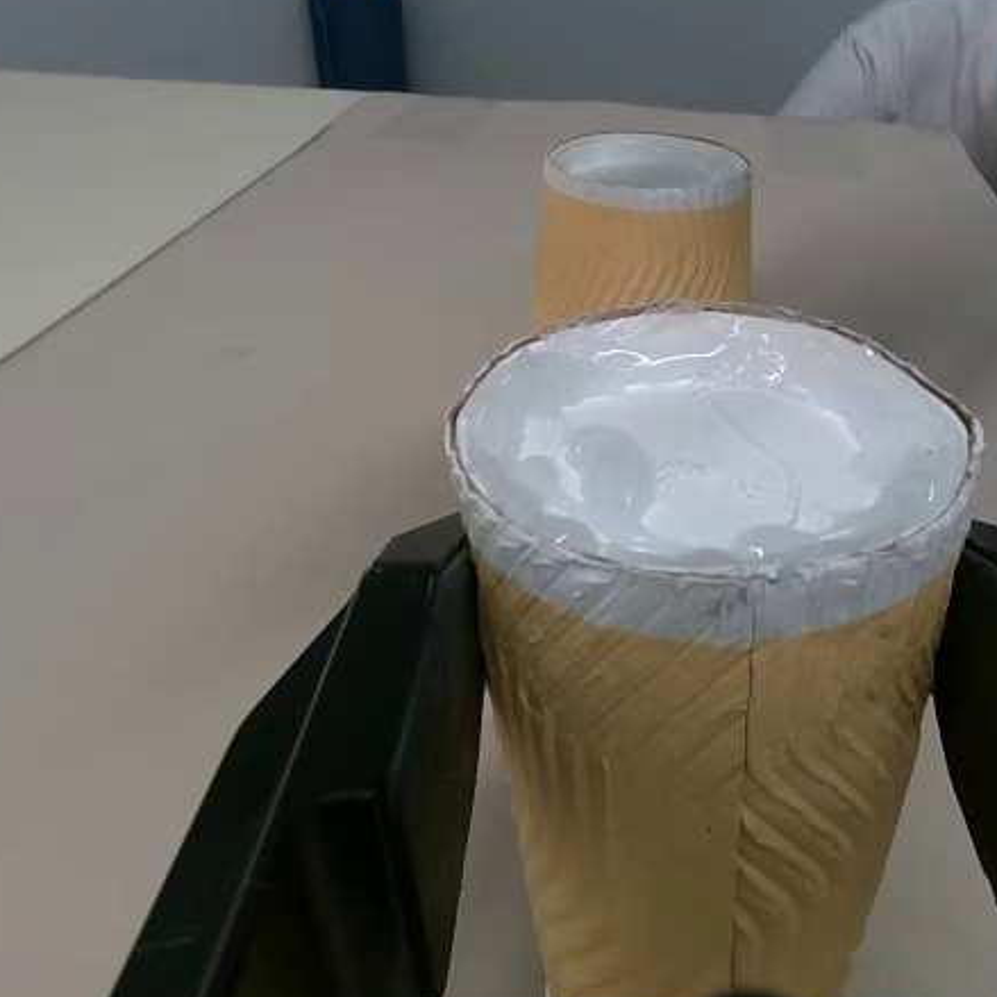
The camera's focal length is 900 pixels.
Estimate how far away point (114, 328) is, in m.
0.306
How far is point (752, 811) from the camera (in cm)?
7.8
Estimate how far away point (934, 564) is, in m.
0.077
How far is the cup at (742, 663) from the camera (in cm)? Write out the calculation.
Real size ≈ 4.2 cm
Opposite edges: (487, 663), (932, 663)
Apparent size = 932 - 487 = 445 px
Distance = focal length * real size / apparent size = 900 * 4.2 / 445 = 8.5 cm
